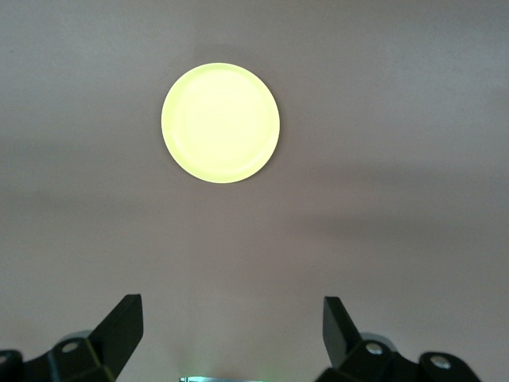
Q: Give the two-axis move, ignoring depth, that centers the gripper on the yellow plate at (220, 122).
A: left by 1.7 in and up by 5.2 in
Q: Along the gripper's pointing direction, would the yellow plate at (220, 122) lie beyond a 7.2 in advance? Yes or no?
A: yes
